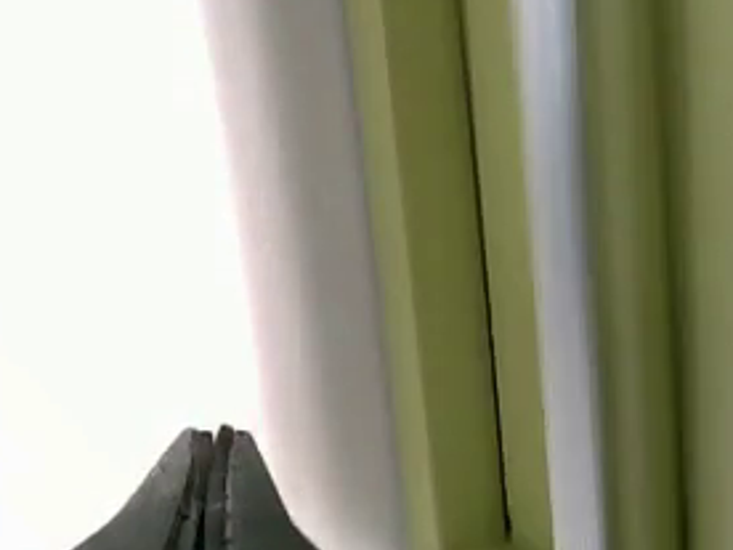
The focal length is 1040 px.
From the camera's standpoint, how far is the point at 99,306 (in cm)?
22.6

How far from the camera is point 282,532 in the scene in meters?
0.103

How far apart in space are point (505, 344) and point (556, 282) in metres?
0.051

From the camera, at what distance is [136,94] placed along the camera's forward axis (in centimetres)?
22.4

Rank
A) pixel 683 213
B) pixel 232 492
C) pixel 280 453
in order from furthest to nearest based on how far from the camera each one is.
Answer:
1. pixel 280 453
2. pixel 683 213
3. pixel 232 492

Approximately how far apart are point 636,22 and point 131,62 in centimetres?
10.4

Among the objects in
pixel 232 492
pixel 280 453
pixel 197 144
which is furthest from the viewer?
pixel 280 453

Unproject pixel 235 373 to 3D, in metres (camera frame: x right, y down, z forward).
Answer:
(-0.031, 0.023, 0.245)

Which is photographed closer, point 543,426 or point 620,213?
point 620,213

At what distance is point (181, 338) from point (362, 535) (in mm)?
75

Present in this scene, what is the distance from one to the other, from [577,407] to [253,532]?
108mm

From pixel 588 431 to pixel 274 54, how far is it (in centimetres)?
10.8

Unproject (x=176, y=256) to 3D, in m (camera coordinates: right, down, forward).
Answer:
(-0.043, -0.004, 0.233)

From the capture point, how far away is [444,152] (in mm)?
239

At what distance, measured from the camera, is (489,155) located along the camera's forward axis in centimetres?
23.2

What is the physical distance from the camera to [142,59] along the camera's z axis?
0.733ft

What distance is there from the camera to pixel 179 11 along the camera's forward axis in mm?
226

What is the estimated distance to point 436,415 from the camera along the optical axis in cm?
25.0

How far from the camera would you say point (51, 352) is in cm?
22.2

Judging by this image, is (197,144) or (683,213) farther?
(197,144)

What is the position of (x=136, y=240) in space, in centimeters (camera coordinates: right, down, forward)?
(-5.1, -0.8, 22.8)

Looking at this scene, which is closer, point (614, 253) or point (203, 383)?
point (614, 253)

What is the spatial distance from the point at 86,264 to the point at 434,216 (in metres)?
0.079
